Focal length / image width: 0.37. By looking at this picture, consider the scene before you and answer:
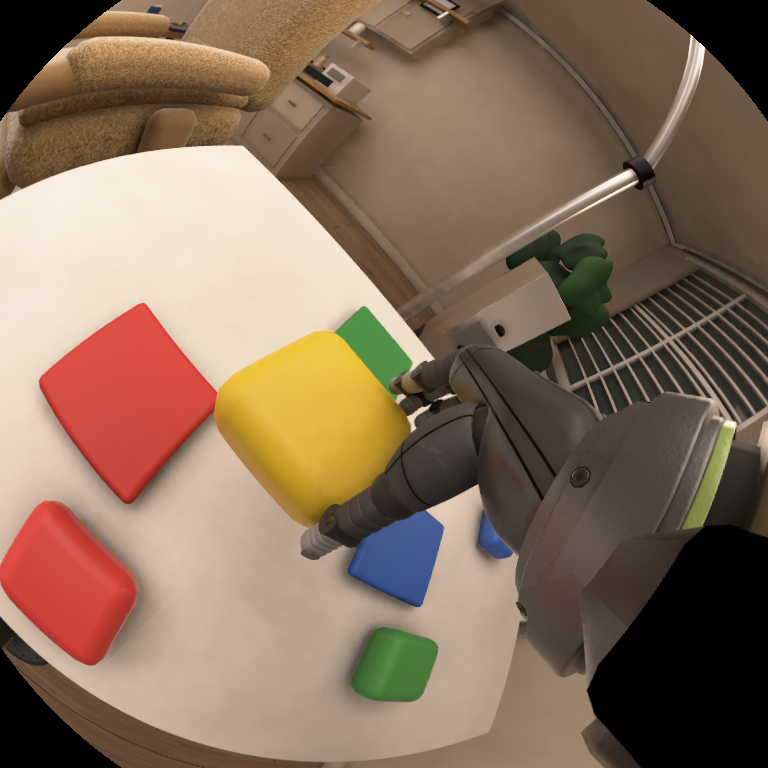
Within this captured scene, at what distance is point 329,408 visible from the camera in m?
0.138

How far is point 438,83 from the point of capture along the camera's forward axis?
138.8 cm

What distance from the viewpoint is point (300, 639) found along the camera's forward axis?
0.182m

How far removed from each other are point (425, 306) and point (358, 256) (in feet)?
4.898

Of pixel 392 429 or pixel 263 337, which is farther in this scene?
pixel 263 337

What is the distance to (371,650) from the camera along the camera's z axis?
0.201 meters

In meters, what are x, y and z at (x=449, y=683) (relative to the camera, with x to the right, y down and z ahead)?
(0.104, 0.474, 0.251)

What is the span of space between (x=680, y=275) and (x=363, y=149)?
9.487 feet

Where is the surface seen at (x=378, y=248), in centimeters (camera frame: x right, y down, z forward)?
(-5.3, -130.7, 249.0)

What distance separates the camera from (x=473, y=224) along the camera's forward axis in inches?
85.29

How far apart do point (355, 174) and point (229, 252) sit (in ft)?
8.681

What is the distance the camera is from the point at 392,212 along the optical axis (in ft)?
7.660

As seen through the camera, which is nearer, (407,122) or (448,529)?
(448,529)

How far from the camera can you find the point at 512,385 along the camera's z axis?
0.073 meters

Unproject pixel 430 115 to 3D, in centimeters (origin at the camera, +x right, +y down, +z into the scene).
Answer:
(40.7, -234.9, 162.7)

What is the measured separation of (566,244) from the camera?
1030mm

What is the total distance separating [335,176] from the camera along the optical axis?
224.1 centimetres

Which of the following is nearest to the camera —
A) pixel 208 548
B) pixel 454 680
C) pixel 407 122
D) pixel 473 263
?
pixel 208 548

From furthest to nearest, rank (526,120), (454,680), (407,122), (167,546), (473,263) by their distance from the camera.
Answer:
(407,122) → (526,120) → (473,263) → (454,680) → (167,546)

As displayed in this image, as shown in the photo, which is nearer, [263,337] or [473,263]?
[263,337]

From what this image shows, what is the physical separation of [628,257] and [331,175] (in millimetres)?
3003

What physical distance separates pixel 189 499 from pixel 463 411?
22.9 centimetres

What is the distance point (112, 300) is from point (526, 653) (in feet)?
4.530
